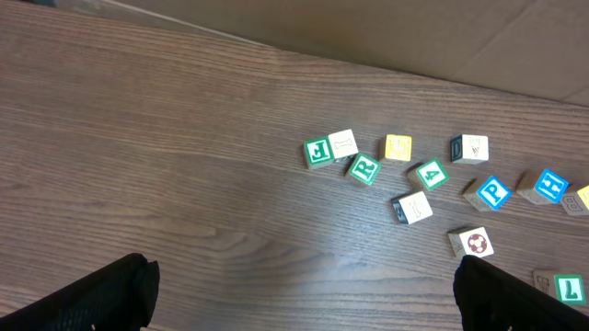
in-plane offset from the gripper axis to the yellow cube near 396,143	12.0 centimetres right; 6.1 centimetres down
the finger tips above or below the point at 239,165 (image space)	below
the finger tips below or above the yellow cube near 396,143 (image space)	below
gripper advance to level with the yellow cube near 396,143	26.1 centimetres
